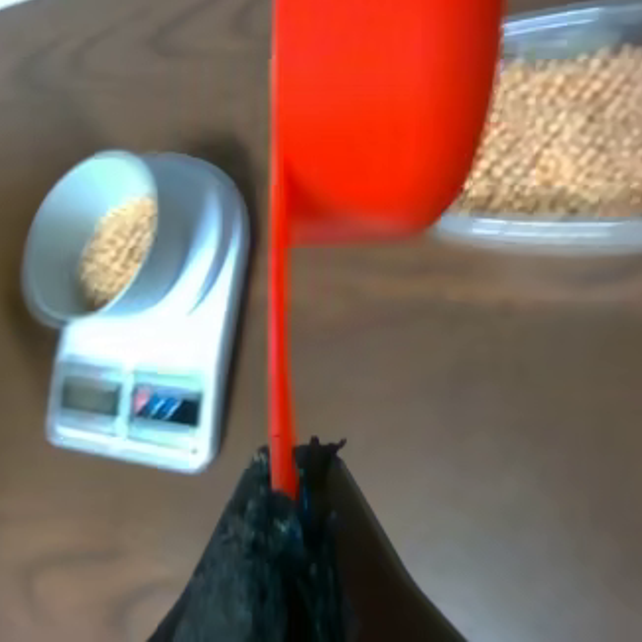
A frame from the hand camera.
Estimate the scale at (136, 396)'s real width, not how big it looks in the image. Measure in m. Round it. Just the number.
0.15
